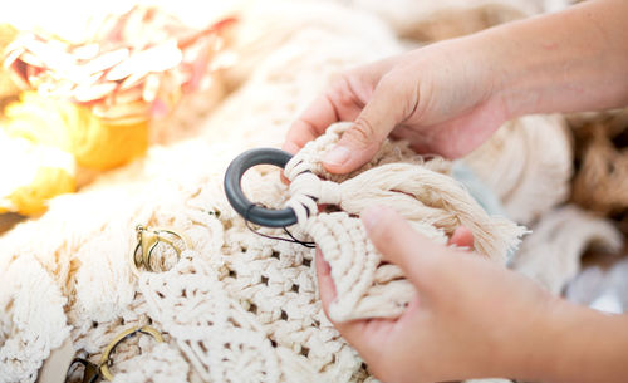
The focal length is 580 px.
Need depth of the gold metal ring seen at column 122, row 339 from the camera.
31 centimeters

